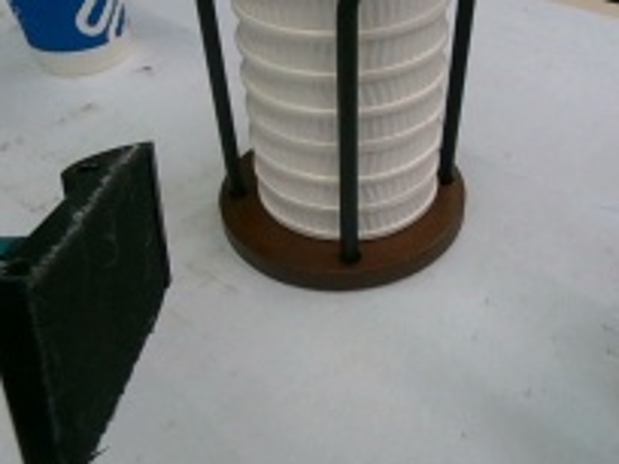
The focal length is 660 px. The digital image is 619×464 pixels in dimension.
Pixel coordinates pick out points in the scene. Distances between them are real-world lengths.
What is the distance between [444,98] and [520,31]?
202 mm

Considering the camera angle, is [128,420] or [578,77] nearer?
[128,420]

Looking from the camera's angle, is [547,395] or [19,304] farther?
[547,395]

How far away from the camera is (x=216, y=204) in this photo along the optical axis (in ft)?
0.994

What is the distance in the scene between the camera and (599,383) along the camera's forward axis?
217mm

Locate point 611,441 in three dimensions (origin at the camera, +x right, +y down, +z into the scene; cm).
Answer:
(9.4, 6.5, 20.1)

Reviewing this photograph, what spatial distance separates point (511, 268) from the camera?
26.0cm

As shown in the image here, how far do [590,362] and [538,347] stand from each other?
0.018 m

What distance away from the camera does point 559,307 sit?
0.243 m

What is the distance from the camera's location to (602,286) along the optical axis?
249 millimetres

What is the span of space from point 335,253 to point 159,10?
305 mm

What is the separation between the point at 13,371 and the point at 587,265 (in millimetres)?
234

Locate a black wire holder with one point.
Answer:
[344,113]

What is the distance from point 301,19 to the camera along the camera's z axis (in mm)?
204

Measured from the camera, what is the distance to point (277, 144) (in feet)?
0.804

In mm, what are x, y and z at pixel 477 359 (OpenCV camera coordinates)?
(59, 44, 228)

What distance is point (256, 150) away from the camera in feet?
0.860

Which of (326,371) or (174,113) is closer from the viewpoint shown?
(326,371)
